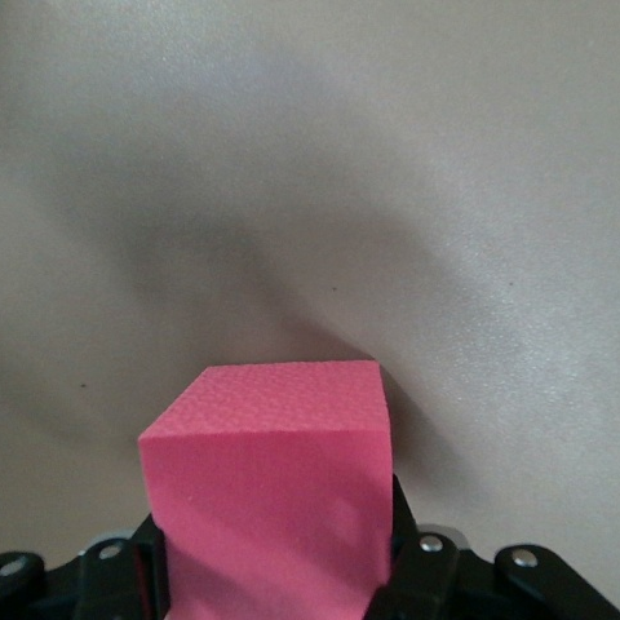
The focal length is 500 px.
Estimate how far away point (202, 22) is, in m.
0.166
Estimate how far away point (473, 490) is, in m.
0.173
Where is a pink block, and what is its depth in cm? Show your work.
Location: (268, 461)
Edges: (147, 490), (390, 490)
Apparent size = 390 - 147 = 243 px
Real size ~ 5.5 cm
Distance = focal length * real size / apparent size = 500 * 5.5 / 243 = 11.3 cm
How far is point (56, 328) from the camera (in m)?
0.184
